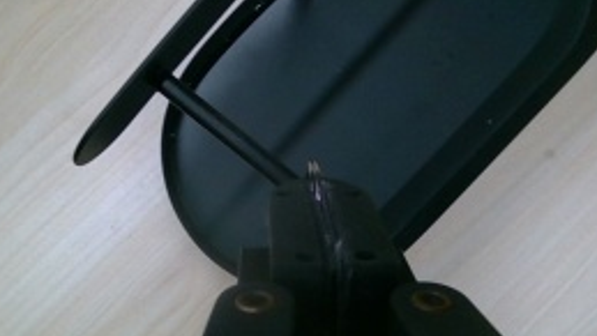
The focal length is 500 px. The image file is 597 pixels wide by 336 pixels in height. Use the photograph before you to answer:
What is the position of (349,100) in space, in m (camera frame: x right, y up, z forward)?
(0.029, 0.039, 0.293)

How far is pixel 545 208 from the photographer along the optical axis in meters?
0.306

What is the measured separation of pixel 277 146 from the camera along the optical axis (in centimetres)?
28.9

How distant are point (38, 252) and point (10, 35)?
12.4 centimetres

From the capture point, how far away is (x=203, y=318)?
0.286 metres

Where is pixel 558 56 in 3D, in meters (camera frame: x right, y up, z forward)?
(0.152, 0.065, 0.305)

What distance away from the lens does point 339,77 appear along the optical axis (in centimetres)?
29.2

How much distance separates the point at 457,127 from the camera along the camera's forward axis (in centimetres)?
30.0

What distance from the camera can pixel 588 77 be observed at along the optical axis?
308mm

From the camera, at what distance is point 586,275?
12.18 inches

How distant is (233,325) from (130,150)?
235 mm

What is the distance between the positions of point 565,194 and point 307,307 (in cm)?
27.5

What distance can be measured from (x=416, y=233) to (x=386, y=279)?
0.727 feet

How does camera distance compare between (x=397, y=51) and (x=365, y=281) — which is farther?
(x=397, y=51)

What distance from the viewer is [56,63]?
0.277 meters

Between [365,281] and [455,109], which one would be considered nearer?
[365,281]

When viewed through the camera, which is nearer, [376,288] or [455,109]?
[376,288]

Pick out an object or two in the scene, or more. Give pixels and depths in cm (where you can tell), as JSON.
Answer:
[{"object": "hook", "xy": [224, 130], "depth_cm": 11.6}, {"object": "thin metal ring", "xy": [314, 171]}]
